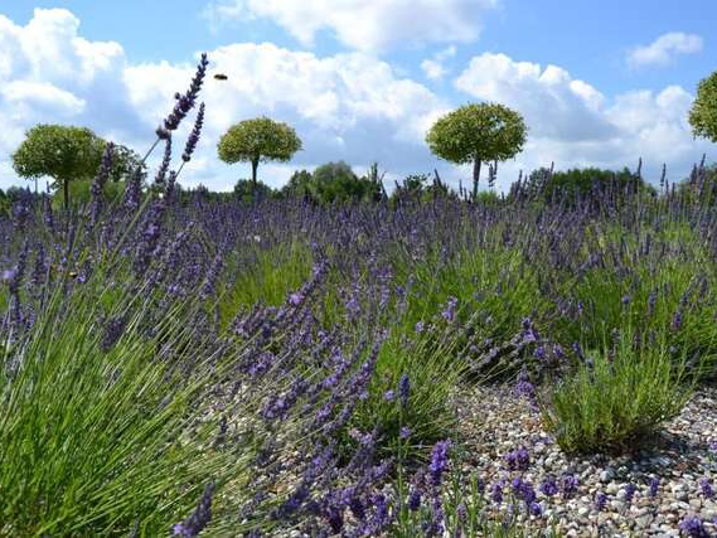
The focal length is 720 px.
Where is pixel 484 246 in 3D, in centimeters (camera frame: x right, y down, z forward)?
(78, -14, 442)

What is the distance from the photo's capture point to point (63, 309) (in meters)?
2.07

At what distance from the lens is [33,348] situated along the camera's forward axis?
1745mm

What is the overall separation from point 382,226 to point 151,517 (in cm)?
347

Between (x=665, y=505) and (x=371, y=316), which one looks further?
(x=371, y=316)

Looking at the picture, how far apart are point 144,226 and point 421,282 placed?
2.13 metres

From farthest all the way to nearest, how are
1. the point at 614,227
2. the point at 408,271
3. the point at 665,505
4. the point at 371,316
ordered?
the point at 614,227, the point at 408,271, the point at 371,316, the point at 665,505

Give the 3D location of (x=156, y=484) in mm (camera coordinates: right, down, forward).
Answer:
(-489, 522, 1742)

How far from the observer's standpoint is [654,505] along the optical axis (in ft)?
8.10

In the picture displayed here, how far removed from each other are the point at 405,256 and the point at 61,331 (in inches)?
111

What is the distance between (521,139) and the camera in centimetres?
1720

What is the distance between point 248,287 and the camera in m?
4.64

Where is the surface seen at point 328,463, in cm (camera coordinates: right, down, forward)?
(-9, 60, 224)

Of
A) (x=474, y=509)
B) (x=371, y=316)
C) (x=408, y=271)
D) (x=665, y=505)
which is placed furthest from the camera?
(x=408, y=271)

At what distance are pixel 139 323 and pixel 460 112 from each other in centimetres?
1534

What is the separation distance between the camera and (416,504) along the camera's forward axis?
1.83m

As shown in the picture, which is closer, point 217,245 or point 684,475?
point 684,475

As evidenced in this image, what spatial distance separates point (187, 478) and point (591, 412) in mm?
1695

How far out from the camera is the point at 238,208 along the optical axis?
7.16 m

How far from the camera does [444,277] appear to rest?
167 inches

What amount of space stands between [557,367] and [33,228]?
341cm

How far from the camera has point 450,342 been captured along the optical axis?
385cm
